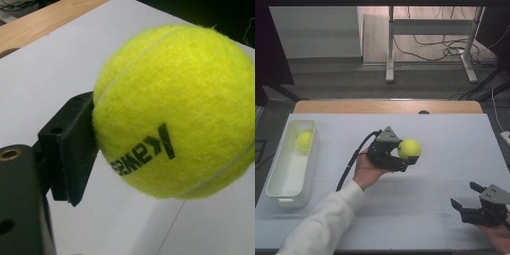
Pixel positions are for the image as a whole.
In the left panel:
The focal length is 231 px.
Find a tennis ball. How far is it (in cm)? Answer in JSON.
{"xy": [180, 110], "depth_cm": 7.5}
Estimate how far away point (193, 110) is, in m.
0.075
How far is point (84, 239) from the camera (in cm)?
18.7
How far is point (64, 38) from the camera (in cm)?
35.2
